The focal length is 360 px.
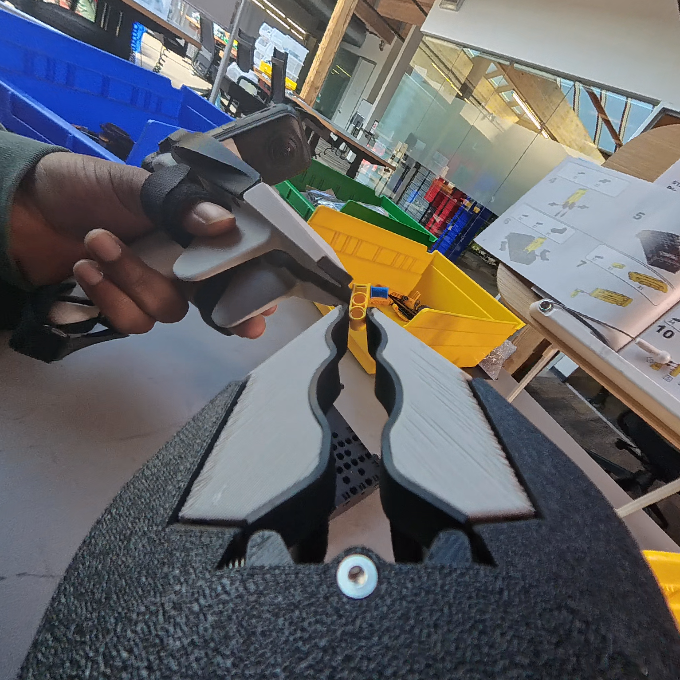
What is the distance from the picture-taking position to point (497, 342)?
1.734 ft

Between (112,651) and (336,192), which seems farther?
(336,192)

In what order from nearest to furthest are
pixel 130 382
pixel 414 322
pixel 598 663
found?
pixel 598 663, pixel 130 382, pixel 414 322

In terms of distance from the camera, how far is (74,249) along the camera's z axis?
8.30 inches

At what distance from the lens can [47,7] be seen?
220.7cm

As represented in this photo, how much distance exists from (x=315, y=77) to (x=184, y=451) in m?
5.91

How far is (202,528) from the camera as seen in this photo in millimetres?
63

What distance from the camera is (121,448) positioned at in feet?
0.68

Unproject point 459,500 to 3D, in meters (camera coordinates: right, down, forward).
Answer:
(0.022, 0.030, 0.065)

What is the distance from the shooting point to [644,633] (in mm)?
46

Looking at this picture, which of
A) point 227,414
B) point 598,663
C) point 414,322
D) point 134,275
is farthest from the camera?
point 414,322

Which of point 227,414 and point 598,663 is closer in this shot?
point 598,663

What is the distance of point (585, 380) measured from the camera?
11.700ft

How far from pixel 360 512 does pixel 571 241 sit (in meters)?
0.30

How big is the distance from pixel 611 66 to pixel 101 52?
4.76 meters

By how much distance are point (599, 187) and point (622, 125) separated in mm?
4668

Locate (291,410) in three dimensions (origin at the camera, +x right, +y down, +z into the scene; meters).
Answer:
(-0.011, 0.017, 0.087)

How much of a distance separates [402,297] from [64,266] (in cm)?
48.3

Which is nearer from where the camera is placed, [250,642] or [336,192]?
[250,642]

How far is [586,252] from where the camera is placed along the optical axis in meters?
0.31

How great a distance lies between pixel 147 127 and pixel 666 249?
0.47 meters

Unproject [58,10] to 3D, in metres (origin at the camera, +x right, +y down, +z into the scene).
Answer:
(-1.634, -1.922, 2.237)

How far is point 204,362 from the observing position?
0.29 m
